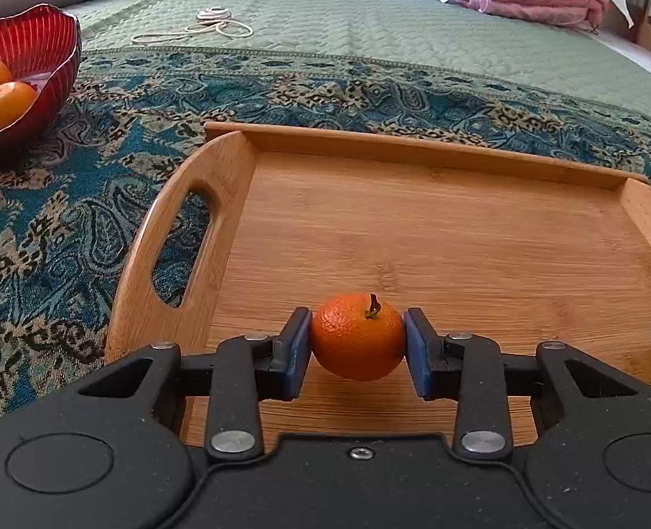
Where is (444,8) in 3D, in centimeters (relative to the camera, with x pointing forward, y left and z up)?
(95.7, -31.0, 67.7)

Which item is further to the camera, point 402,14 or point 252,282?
point 402,14

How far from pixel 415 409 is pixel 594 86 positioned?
694 mm

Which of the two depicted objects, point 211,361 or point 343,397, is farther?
point 343,397

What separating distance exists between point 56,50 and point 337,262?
36.9cm

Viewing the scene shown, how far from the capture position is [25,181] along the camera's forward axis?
0.861ft

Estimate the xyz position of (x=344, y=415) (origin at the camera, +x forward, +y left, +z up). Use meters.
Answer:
(0.164, -0.007, -0.061)

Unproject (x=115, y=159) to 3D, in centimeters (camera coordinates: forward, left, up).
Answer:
(28.2, 15.7, 7.3)

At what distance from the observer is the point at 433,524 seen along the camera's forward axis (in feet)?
0.154

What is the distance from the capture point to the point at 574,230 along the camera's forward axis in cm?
26.0

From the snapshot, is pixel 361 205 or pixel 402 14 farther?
pixel 402 14

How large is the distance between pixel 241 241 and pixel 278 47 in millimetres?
393

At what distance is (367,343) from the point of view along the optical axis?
0.135 m

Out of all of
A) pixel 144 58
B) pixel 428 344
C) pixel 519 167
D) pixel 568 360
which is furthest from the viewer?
pixel 144 58

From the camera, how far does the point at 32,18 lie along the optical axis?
32.2 centimetres

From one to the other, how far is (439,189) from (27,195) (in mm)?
296

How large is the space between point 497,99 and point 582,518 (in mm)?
486

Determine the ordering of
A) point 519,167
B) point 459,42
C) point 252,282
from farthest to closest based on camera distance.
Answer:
point 459,42 → point 519,167 → point 252,282

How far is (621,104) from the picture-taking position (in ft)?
1.709

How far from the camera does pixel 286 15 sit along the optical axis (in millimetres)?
689

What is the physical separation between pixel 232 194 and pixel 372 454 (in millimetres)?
208

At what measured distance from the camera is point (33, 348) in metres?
0.167

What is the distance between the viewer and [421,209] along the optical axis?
0.264 m
